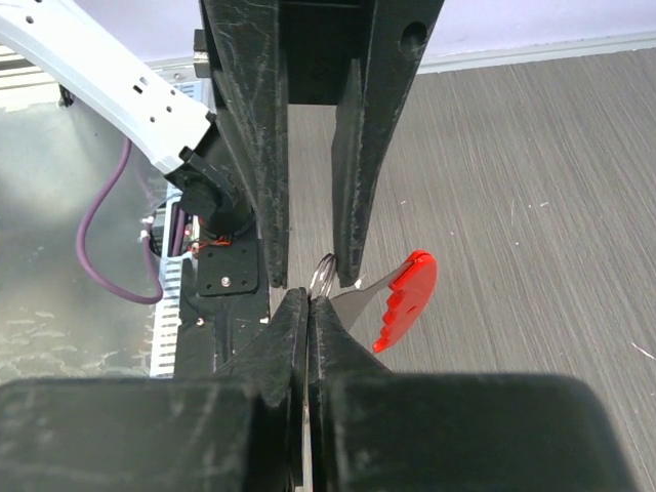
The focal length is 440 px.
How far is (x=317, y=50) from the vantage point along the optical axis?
0.509ft

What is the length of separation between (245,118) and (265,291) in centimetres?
37.8

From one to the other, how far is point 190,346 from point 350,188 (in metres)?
0.378

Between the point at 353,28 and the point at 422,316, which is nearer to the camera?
the point at 353,28

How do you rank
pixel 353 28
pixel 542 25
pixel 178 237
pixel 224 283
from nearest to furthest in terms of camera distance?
pixel 353 28 → pixel 224 283 → pixel 178 237 → pixel 542 25

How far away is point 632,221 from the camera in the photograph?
51.5 centimetres

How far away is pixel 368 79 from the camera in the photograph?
128 mm

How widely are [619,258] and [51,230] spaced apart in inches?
26.55

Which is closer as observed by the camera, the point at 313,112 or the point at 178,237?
the point at 178,237

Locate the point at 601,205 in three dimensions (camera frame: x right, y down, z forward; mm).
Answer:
(322, -48, 528)

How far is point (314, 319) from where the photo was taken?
0.388 feet

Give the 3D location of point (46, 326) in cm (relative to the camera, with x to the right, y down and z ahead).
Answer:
(-31.6, 9.0, 48.5)

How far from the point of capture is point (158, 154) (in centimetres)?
39.9

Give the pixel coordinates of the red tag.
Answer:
[408,295]

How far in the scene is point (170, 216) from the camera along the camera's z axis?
549 millimetres

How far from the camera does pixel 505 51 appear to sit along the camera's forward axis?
69.2cm

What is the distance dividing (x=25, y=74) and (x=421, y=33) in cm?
79.7

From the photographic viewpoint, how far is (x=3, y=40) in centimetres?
34.3
